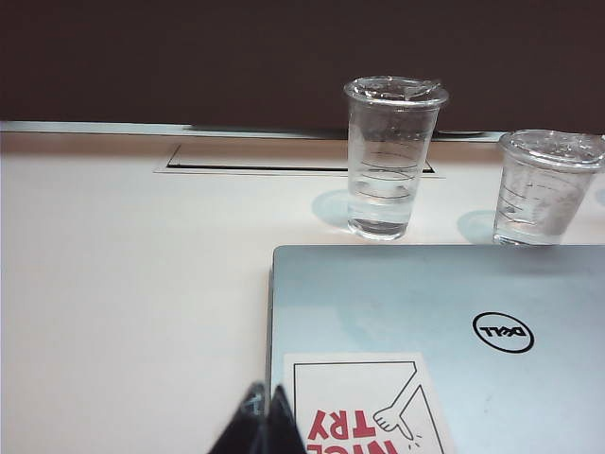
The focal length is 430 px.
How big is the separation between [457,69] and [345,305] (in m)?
0.48

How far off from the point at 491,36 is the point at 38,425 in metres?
0.69

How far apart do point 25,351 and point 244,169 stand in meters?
0.36

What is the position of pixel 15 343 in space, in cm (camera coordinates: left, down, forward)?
(20.5, 8.0, 29.8)

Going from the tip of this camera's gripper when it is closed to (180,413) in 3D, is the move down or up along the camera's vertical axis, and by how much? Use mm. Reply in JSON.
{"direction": "down", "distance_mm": 72}

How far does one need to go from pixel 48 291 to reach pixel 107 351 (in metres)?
0.10

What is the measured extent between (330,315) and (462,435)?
0.374 ft

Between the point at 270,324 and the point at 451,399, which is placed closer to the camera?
the point at 451,399

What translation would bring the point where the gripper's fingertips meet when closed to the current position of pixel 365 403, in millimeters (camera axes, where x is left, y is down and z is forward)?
(-41, 63, 152)

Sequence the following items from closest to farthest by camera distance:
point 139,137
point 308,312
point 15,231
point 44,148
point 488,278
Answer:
point 308,312 < point 488,278 < point 15,231 < point 44,148 < point 139,137

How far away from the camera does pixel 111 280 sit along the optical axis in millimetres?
364

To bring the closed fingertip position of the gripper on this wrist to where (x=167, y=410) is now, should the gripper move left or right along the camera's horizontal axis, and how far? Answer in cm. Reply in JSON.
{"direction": "left", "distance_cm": 7.6}

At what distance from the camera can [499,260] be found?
1.253ft

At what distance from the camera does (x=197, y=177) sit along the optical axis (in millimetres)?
560

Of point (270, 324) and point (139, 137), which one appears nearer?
point (270, 324)

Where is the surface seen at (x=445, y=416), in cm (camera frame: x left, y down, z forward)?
(-7.6, 10.6, 24.2)

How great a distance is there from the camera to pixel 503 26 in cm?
61.8

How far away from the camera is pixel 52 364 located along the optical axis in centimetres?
28.4

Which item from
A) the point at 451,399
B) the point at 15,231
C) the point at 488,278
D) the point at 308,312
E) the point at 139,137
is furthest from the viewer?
the point at 139,137

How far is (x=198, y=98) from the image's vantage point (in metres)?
0.66

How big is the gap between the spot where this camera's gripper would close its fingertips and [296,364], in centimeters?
18.1

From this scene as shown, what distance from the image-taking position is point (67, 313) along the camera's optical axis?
32.8 centimetres

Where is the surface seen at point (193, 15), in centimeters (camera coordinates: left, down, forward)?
(16.0, -29.0, 59.0)

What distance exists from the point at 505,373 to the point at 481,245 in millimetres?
158

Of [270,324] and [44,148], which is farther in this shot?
[44,148]

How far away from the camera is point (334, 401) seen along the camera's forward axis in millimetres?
247

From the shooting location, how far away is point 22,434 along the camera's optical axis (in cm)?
23.9
